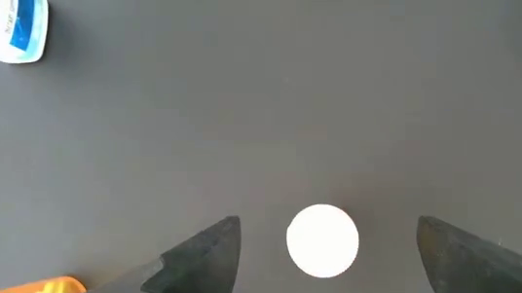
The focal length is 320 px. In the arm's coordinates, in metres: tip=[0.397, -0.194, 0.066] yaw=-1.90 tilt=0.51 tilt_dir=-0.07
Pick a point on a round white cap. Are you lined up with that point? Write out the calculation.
Round white cap: pixel (323, 241)
Spot straight below the gripper: (329, 232)
Gap right in the picture ≈ -0.002 m
Gap up in the picture ≈ -0.004 m
Picture right, in the arm's axes = (cos(yaw), sin(yaw)) = (cos(-1.90), sin(-1.90)) = (-0.323, -0.946)
Picture up, in the arm's axes = (-sin(yaw), cos(yaw)) = (0.946, -0.323)
Move = gap right × picture right + gap up × picture up = -0.002 × (-0.323, -0.946) + (-0.004) × (0.946, -0.323) = (-0.003, 0.003) m
New position = tip + move = (0.397, -0.194) + (-0.003, 0.003) = (0.394, -0.191) m
Length of the move = √((-0.003)² + 0.003²) = 0.004 m
Lined up (within 0.02 m)? 0.004 < 0.02, so yes
